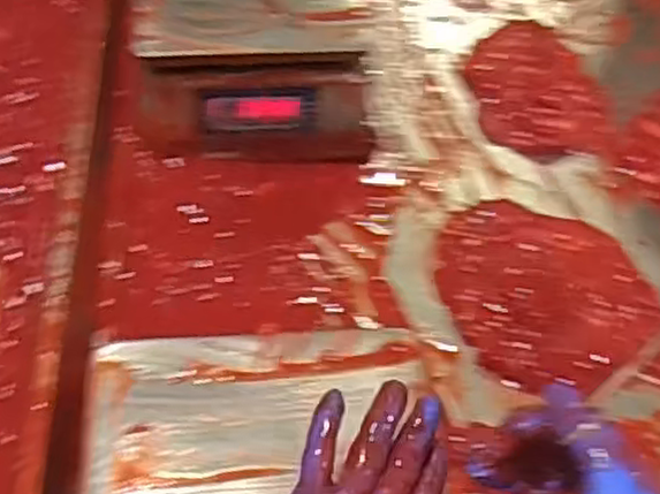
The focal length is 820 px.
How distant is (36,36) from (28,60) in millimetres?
39

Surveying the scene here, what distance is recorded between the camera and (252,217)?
2.606 feet

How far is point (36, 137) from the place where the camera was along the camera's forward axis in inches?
31.11

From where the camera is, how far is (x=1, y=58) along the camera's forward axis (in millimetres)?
845

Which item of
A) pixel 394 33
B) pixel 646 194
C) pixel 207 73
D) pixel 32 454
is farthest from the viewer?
pixel 394 33

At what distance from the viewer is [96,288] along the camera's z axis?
27.50 inches

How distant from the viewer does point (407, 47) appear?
3.183 feet

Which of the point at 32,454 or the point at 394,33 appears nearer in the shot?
the point at 32,454

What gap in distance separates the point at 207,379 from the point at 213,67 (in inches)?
13.38

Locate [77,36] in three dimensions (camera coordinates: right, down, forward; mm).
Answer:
(-269, -225, 859)

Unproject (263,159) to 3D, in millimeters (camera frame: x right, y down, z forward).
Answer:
(-68, -89, 828)

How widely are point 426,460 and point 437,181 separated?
0.41 metres

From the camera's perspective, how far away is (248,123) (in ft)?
2.62

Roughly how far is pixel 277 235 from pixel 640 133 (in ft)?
1.33

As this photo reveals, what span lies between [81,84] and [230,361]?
0.40m

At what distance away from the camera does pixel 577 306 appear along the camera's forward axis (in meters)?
0.74

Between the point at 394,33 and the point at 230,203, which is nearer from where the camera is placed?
the point at 230,203

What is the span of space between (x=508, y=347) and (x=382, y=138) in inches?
10.41

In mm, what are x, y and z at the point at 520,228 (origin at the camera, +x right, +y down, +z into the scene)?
(183, -18, 807)

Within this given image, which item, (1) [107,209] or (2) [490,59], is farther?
(2) [490,59]

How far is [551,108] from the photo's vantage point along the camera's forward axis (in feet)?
2.95

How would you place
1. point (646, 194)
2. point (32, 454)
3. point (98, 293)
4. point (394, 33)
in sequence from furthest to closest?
point (394, 33)
point (646, 194)
point (98, 293)
point (32, 454)

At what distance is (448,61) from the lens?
953mm
